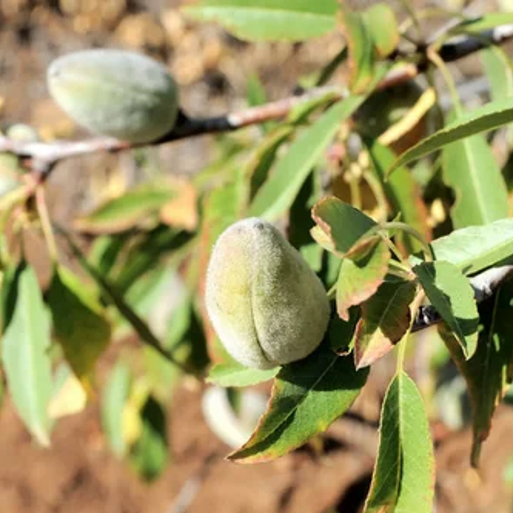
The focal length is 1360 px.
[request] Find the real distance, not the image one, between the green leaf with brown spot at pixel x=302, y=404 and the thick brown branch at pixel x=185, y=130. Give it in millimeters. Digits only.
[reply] 148
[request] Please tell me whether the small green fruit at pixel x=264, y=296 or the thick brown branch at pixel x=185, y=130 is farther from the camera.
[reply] thick brown branch
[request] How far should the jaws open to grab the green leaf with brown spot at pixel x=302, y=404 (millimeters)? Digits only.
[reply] 16
